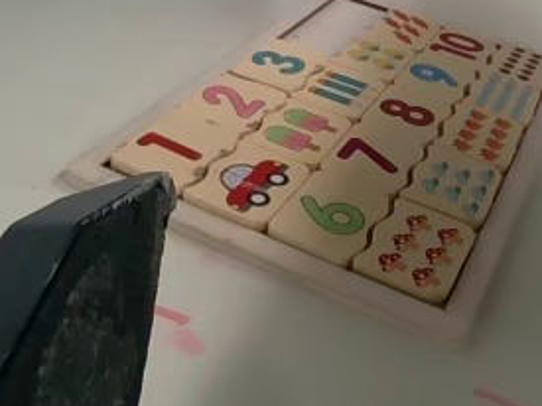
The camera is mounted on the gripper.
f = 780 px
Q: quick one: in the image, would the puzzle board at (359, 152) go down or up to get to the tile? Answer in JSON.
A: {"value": "down"}
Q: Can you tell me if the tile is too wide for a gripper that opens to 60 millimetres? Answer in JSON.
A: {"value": false}
